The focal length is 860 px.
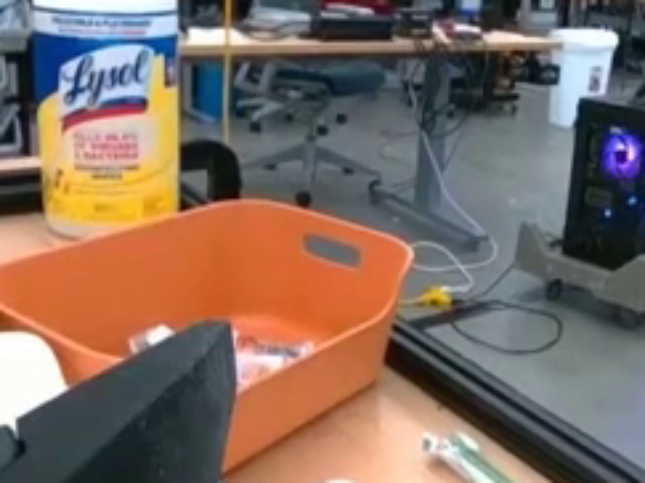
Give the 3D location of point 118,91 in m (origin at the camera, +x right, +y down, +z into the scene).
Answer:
(-0.151, -0.113, 0.654)

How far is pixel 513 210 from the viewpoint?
3355 millimetres

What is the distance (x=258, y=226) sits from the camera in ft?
1.825

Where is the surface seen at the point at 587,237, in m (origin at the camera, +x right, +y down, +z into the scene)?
(0.798, -0.012, 2.523)

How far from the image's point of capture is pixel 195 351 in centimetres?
9.6

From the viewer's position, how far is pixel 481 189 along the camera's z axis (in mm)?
3603

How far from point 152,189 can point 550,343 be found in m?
1.841

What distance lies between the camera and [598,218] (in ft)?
8.139

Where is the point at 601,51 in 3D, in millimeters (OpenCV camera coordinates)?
(1245, -846, 3705)

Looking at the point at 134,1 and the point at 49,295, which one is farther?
the point at 134,1

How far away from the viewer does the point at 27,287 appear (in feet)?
1.510

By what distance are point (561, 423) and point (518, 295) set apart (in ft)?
7.430

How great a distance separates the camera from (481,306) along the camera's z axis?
243.0cm

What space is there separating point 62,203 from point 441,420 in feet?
1.231

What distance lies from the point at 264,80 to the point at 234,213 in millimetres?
2926

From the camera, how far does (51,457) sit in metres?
0.072

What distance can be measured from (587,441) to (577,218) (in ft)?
7.294

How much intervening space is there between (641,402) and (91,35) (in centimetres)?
180.0

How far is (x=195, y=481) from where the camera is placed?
95 millimetres
